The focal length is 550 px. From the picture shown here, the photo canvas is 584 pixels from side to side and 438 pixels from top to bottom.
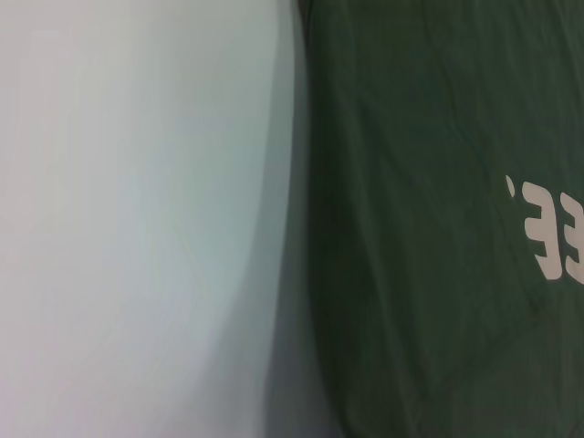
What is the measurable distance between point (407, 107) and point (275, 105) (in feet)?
0.242

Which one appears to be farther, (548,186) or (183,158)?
(548,186)

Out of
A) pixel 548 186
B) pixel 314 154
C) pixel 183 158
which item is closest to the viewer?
pixel 183 158

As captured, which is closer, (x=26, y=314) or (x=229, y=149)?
(x=26, y=314)

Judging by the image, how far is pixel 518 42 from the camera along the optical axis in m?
0.333

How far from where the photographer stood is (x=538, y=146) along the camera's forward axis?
32.4cm

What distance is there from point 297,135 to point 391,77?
64 mm

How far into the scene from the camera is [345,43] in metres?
0.224

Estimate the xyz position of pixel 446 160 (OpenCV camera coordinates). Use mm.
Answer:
(76, -29, 262)

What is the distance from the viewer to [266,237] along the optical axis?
193mm

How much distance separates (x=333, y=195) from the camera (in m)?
0.205

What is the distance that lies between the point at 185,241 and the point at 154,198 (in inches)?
0.64

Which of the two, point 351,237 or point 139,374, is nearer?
point 139,374

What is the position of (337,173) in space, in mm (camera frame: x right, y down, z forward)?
(19, -18, 206)

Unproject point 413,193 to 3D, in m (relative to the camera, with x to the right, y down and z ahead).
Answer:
(0.056, -0.012, 0.241)

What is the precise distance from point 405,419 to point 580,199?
21.2 cm

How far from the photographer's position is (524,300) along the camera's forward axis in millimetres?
281

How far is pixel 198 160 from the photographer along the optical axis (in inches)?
7.17

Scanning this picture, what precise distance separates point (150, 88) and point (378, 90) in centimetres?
10.6

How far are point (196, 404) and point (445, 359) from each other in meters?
0.114

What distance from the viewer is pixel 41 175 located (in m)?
0.151

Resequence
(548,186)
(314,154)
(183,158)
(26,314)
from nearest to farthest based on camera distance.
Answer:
1. (26,314)
2. (183,158)
3. (314,154)
4. (548,186)

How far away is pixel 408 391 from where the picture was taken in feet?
0.701
